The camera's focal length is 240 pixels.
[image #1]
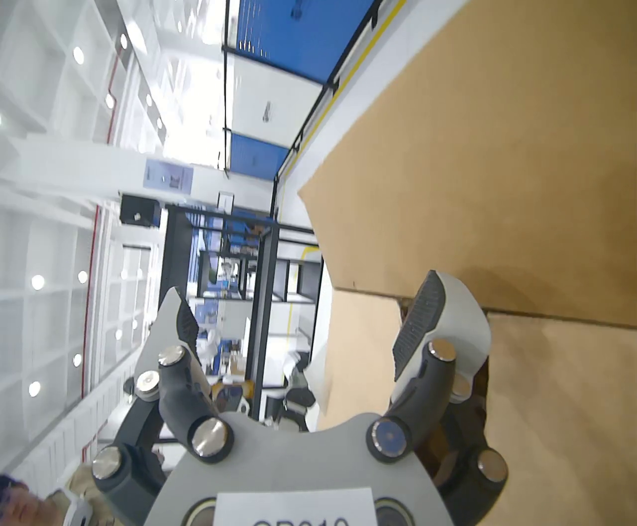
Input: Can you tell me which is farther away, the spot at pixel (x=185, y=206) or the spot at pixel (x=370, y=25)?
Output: the spot at pixel (x=370, y=25)
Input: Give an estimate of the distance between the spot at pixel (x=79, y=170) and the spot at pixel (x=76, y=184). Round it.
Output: around 0.2 m
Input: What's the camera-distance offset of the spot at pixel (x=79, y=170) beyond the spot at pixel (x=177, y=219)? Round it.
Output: around 2.3 m
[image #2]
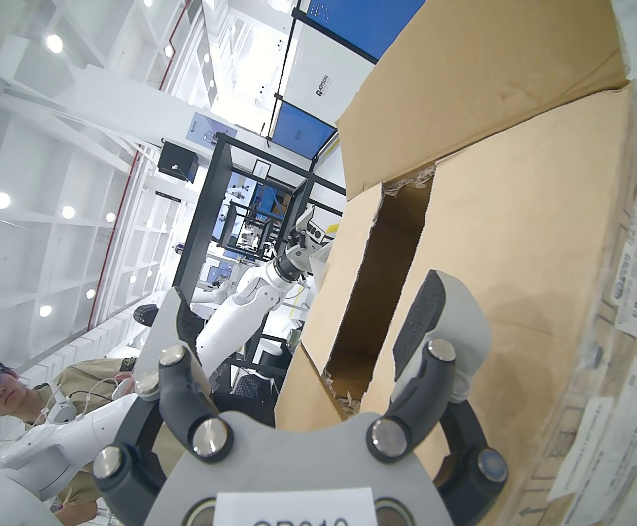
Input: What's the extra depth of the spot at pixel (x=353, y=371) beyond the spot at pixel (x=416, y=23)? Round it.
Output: around 0.1 m
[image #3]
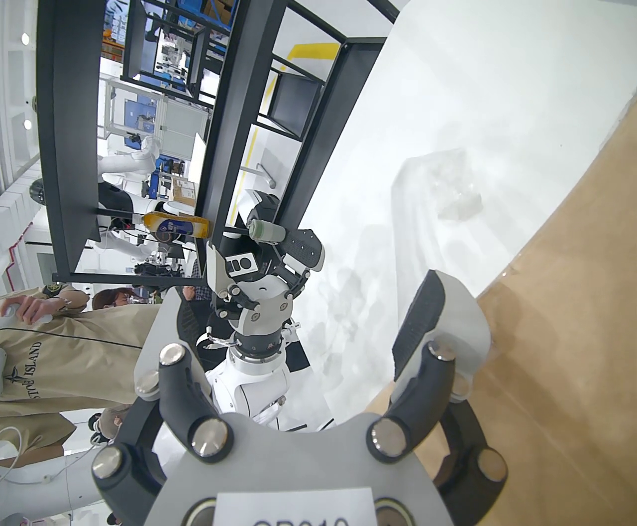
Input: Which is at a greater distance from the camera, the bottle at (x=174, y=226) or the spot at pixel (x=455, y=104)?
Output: the bottle at (x=174, y=226)
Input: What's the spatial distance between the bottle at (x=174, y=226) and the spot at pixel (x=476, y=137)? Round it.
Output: around 0.7 m
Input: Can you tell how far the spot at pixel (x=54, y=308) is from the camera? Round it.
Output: around 0.7 m
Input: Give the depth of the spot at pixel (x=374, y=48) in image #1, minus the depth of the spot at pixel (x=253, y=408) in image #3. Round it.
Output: 1.5 m
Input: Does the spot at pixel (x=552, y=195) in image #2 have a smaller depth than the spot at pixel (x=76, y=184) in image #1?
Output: yes
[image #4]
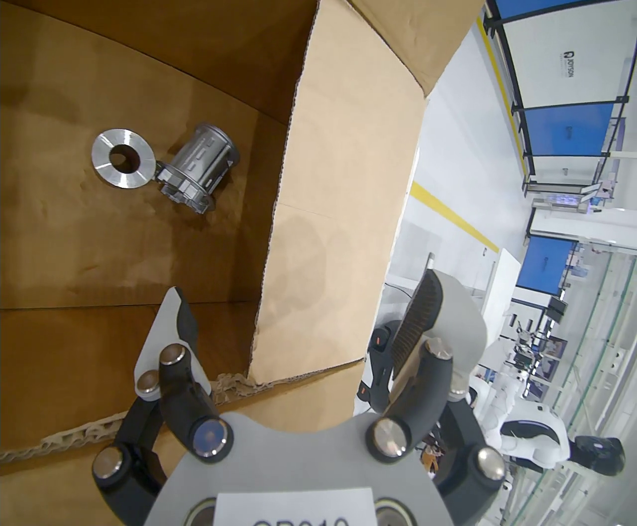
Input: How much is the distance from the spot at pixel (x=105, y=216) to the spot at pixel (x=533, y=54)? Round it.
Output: around 3.4 m
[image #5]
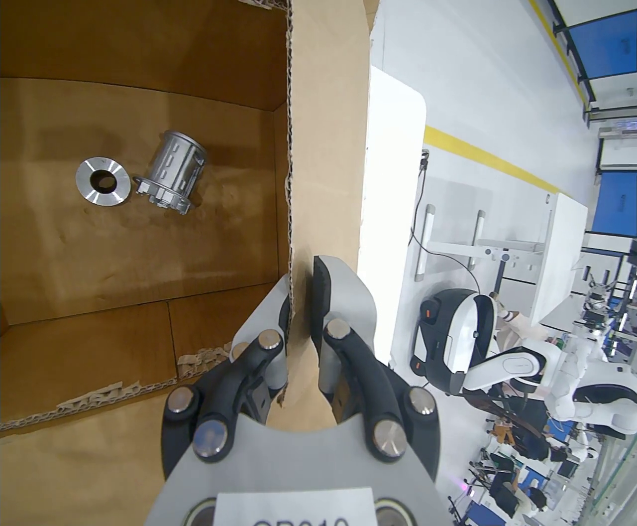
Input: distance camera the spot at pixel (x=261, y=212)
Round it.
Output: around 0.3 m
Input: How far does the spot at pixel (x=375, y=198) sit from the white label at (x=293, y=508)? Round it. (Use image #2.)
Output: around 0.3 m
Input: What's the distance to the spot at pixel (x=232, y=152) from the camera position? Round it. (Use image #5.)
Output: around 0.3 m
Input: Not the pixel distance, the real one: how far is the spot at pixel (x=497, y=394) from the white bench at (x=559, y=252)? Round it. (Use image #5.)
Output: around 1.1 m
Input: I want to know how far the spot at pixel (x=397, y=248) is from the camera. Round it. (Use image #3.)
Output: around 0.3 m
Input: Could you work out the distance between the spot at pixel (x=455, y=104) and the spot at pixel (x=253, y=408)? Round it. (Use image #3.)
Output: around 0.5 m
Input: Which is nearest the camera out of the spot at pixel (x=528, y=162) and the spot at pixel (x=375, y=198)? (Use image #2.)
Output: the spot at pixel (x=528, y=162)
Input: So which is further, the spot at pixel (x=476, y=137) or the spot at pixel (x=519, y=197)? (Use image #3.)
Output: the spot at pixel (x=476, y=137)
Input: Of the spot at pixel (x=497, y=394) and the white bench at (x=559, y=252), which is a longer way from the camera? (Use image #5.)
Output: the spot at pixel (x=497, y=394)
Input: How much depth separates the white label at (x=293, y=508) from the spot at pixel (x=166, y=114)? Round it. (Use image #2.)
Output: around 3.2 m
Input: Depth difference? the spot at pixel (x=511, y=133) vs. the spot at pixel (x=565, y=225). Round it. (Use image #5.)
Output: around 0.9 m
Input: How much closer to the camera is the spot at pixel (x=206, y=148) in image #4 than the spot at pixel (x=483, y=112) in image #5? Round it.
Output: 1.4 m
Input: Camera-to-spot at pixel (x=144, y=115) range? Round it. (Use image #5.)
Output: around 0.2 m
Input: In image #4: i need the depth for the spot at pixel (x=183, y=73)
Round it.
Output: around 0.2 m
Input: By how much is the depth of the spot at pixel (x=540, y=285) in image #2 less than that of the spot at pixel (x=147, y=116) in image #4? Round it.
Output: 0.1 m
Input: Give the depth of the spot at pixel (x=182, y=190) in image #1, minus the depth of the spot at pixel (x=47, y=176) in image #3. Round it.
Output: 3.0 m
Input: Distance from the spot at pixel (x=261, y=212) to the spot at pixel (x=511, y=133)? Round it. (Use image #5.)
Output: around 2.6 m
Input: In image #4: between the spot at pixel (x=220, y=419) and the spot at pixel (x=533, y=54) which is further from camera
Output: the spot at pixel (x=533, y=54)
